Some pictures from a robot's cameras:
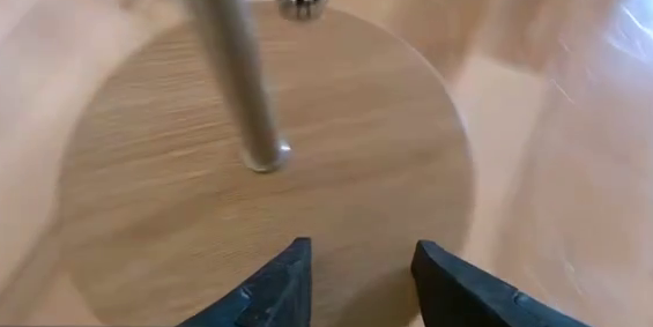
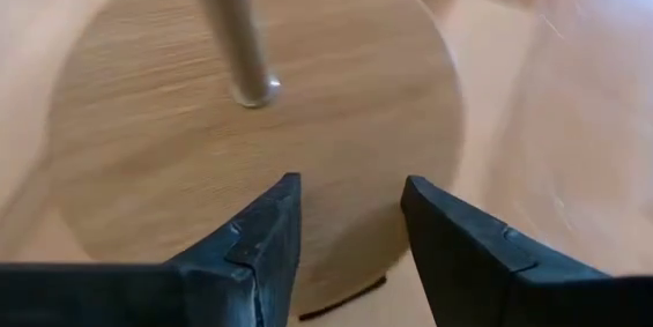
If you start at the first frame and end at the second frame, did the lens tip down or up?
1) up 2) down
2) down
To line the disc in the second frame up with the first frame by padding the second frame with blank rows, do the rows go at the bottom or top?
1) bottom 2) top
2) top
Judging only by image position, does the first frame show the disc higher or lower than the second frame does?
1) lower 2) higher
1) lower
